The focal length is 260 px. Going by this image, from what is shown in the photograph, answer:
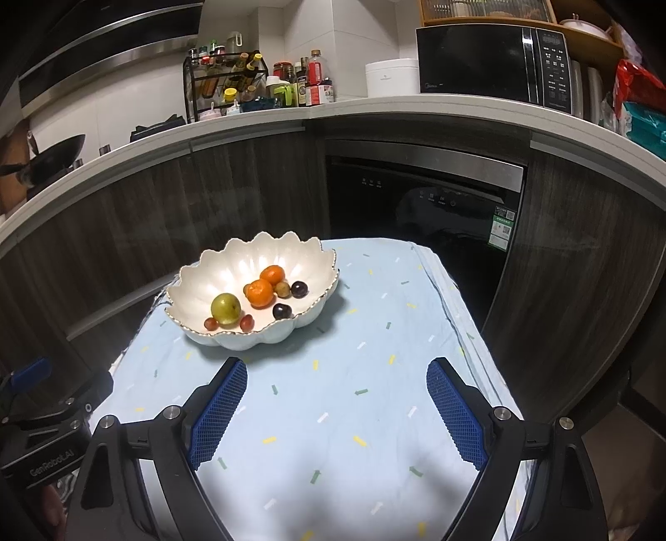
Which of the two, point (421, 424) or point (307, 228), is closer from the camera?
point (421, 424)

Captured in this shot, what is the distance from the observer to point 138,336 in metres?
0.348

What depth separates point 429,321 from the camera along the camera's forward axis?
35.8 cm

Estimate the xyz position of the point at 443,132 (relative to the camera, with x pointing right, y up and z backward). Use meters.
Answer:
(0.217, 0.316, -0.420)

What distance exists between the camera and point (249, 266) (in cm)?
48.5

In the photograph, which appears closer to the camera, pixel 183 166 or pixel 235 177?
pixel 183 166

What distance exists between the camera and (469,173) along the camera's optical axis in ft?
1.378

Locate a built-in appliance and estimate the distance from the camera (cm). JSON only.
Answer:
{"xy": [421, 207], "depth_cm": 55.9}

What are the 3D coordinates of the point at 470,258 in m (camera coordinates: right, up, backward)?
(0.296, 0.064, -0.508)

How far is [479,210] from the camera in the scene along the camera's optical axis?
44.0 centimetres

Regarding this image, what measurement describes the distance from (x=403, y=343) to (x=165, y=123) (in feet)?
3.004

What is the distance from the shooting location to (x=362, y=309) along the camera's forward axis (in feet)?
1.298

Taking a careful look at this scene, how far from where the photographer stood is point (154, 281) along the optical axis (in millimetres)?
599

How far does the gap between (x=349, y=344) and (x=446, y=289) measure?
0.199m

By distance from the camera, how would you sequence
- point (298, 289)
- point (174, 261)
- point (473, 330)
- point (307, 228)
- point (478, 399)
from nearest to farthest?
point (478, 399) < point (473, 330) < point (298, 289) < point (174, 261) < point (307, 228)

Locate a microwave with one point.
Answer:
[491, 62]

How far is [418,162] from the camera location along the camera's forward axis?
0.502 meters

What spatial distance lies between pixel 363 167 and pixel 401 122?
18.1cm

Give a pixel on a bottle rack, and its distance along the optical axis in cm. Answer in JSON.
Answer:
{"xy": [221, 82], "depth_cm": 73.6}

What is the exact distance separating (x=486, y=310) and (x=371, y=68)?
872mm
